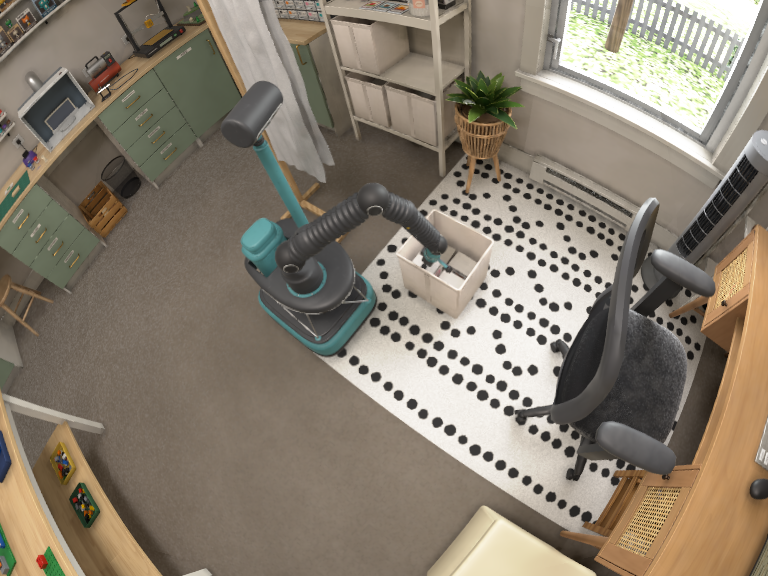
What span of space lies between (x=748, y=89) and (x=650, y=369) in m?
1.201

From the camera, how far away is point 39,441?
1717 mm

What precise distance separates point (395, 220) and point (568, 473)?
4.101ft

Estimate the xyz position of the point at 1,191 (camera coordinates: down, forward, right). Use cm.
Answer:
(-72.4, 170.7, -287.0)

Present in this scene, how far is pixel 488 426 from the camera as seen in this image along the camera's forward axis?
4.917ft

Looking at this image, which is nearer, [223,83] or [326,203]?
[326,203]

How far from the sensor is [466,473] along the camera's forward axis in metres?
1.428

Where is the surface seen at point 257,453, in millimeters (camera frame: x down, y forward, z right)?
(775, 1579, -592)

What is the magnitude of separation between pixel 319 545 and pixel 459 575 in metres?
0.763

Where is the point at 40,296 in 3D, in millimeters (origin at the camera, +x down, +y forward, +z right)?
(68, 2114, -2733)

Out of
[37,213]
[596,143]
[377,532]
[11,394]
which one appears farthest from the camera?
[11,394]

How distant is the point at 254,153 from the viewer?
2489 millimetres

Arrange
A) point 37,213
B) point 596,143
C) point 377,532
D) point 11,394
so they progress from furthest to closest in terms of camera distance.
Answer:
point 11,394 → point 37,213 → point 596,143 → point 377,532

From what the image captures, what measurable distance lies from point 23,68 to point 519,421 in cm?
378.6

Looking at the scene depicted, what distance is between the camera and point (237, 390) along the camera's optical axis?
1731 millimetres

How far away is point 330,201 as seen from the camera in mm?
2166

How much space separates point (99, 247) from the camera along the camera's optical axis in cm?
233.6

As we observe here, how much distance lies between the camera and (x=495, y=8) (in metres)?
1.318

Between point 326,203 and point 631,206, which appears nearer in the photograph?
point 631,206

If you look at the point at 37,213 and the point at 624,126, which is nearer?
the point at 624,126

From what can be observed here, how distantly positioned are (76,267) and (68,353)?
2.133ft

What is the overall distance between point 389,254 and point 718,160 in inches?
66.37

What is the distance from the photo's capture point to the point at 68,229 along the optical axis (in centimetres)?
198.9
